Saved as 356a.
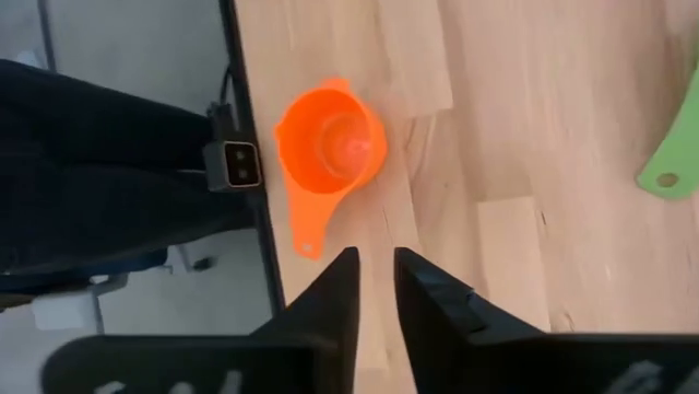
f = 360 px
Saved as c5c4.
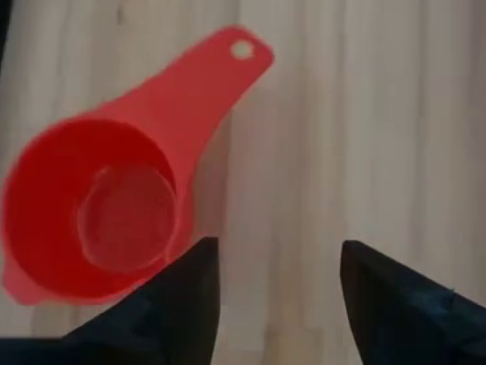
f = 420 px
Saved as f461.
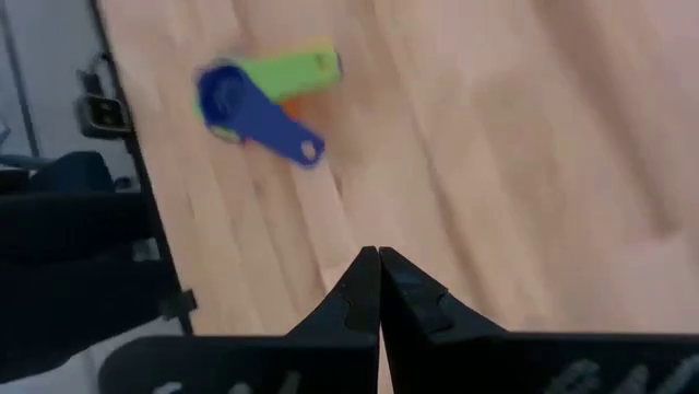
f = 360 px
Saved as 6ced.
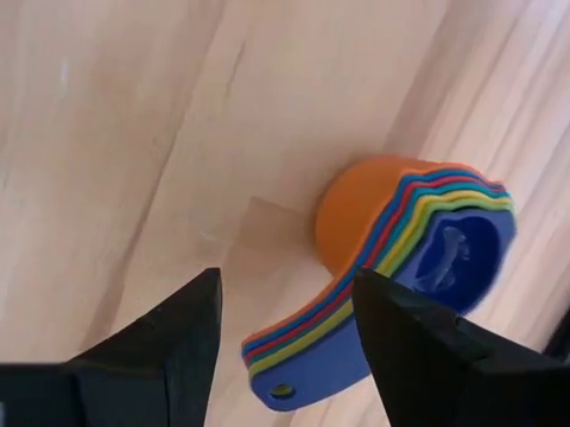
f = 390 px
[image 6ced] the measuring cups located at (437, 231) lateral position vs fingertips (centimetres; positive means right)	6.6
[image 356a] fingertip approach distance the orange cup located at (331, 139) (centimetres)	22.5
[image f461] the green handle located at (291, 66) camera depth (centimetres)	28.4
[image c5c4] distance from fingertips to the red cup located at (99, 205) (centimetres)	12.0
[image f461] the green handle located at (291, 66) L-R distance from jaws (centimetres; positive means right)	-5.6
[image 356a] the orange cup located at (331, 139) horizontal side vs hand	left
